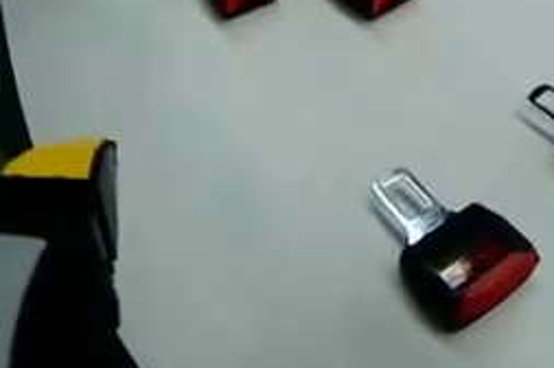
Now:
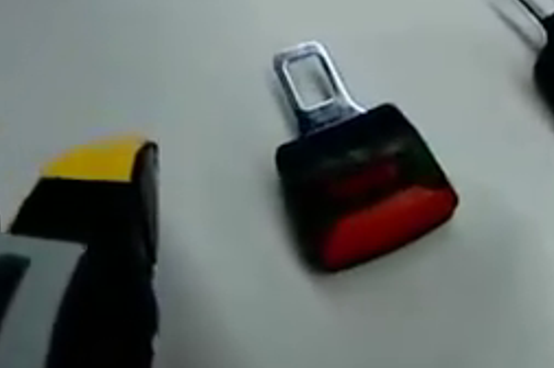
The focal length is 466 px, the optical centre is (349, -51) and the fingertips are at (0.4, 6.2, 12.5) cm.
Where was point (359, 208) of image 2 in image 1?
[470, 280]
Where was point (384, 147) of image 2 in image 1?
[479, 233]
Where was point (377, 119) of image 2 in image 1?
[469, 215]
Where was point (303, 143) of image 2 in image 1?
[419, 245]
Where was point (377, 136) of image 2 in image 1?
[472, 227]
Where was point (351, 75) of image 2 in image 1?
[429, 188]
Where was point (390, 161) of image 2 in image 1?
[487, 241]
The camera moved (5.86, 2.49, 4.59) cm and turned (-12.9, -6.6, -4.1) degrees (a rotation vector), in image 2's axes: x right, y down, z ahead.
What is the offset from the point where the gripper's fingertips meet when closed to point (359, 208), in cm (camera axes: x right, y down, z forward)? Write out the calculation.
Same point in image 1: (470, 280)
Lens distortion: too large to triangulate
Estimated depth: about 12.1 cm
Right of the camera: about 0.3 cm
Down from the camera: about 7.5 cm
From the fingertips = (right, down, depth) - fingertips = (0.3, 7.5, 12.1) - (0.4, 6.2, 12.5) = (-0.1, 1.3, -0.4) cm
Between the fingers? maybe
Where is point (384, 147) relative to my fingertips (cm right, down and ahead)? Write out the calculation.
Same point in image 1: (479, 233)
Lens distortion: too large to triangulate
Estimated depth: about 13.5 cm
Right of the camera: about 1.1 cm
Down from the camera: about 6.1 cm
From the fingertips = (right, down, depth) - fingertips = (1.1, 6.1, 13.5) - (0.4, 6.2, 12.5) = (0.7, -0.1, 1.0) cm
Between the fingers? maybe
